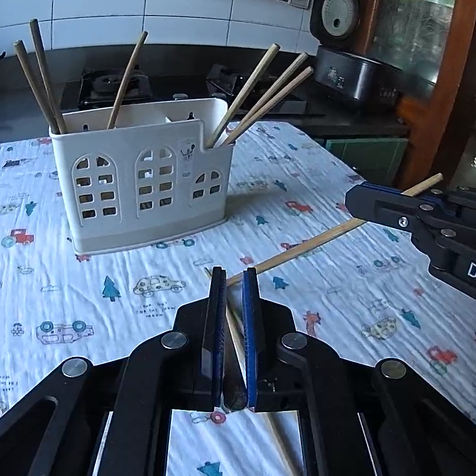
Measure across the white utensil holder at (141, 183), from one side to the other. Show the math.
Real span ~ 15.8 cm
Opposite edges: (136, 104), (157, 242)
Span in the image = sqrt((157 - 136)**2 + (242 - 104)**2) = 140 px
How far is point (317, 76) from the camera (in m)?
1.109
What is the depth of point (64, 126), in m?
0.249
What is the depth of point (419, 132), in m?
1.031
